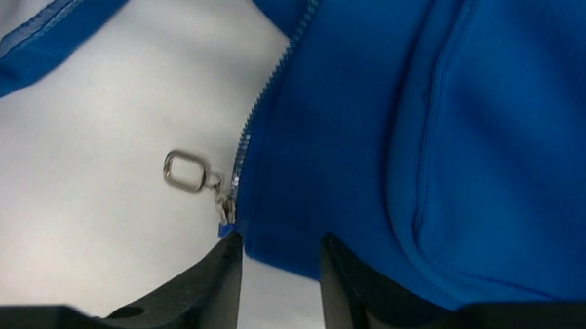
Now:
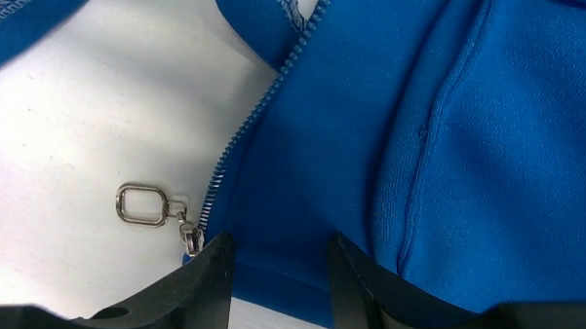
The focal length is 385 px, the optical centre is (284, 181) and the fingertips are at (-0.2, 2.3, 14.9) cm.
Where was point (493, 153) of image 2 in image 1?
[498, 114]
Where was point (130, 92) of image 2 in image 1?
[175, 67]
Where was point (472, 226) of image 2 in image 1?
[482, 190]
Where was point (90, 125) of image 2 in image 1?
[143, 98]
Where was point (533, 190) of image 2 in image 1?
[540, 150]
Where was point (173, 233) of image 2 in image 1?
[209, 201]
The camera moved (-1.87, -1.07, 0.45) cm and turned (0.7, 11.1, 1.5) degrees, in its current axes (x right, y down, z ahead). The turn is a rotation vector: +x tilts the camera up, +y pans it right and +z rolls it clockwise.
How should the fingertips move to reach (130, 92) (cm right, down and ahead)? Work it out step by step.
Same point in image 1: (175, 67)
Lens distortion: small
With the camera's turn undone = (175, 67) rotated by (-0.7, -11.1, -1.5) degrees = (86, 67)
Parallax in x = 86 - 130 = -44 px
Pixels from centre = 86 - 284 = -198 px
Depth = (focal length · move right - pixels from centre · move ahead) / parallax = (385 · (-1.87) - (-198) · 0.45) / (-44) = (-719.95 - (-89.1)) / (-44) = -630.85 / (-44) = 14.3 cm
Right of the camera = (x - centre x) · depth / focal length = (130 - 284) · 14.3 / 385 = -5.7 cm
Down from the camera = (y - centre y) · depth / focal length = (92 - 181) · 14.3 / 385 = -3.3 cm
Offset = (right, down, depth) - fingertips = (-5.7, -3.3, 14.3) - (-0.2, 2.3, 14.9) = (-5.5, -5.6, -0.6) cm
Would closing now pinch that exact spot? no
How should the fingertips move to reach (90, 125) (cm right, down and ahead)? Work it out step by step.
Same point in image 1: (143, 98)
Lens distortion: small
With the camera's turn undone = (143, 98) rotated by (-0.7, -11.1, -1.5) degrees = (49, 100)
Parallax in x = 49 - 90 = -41 px
Pixels from centre = 49 - 284 = -235 px
Depth = (focal length · move right - pixels from centre · move ahead) / parallax = (385 · (-1.87) - (-235) · 0.45) / (-41) = (-719.95 - (-105.75)) / (-41) = -614.2 / (-41) = 15.0 cm
Right of the camera = (x - centre x) · depth / focal length = (90 - 284) · 15.0 / 385 = -7.6 cm
Down from the camera = (y - centre y) · depth / focal length = (125 - 181) · 15.0 / 385 = -2.2 cm
Offset = (right, down, depth) - fingertips = (-7.6, -2.2, 15.0) - (-0.2, 2.3, 14.9) = (-7.4, -4.5, 0.1) cm
Would closing now pinch that exact spot? no
